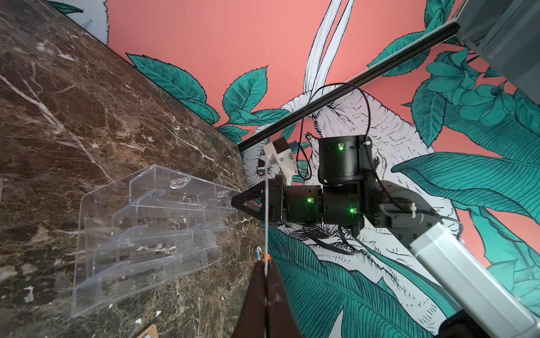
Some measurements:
(1) How far would I have to move to get from the point at 169,20 to the point at 276,300 in a straight line?
A. 1100 millimeters
B. 524 millimeters
C. 760 millimeters
D. 1594 millimeters
Solution: B
(2) How far away from the viewer does the point at 169,20 sit?
A. 411 millimeters
B. 267 millimeters
Solution: A
(3) Where along the depth axis is the point at 128,135, counting from the camera?
A. 732 millimeters
B. 334 millimeters
Solution: B
(4) closest to cam between the point at 390,147 and the point at 276,300?
A. the point at 276,300
B. the point at 390,147
Solution: A
(5) What's the z-distance of the point at 280,108 from the camera?
A. 803 millimeters
B. 404 millimeters
Solution: A
(6) Depth to the point at 449,49, please.
A. 346 millimeters
B. 165 millimeters
C. 723 millimeters
Solution: C
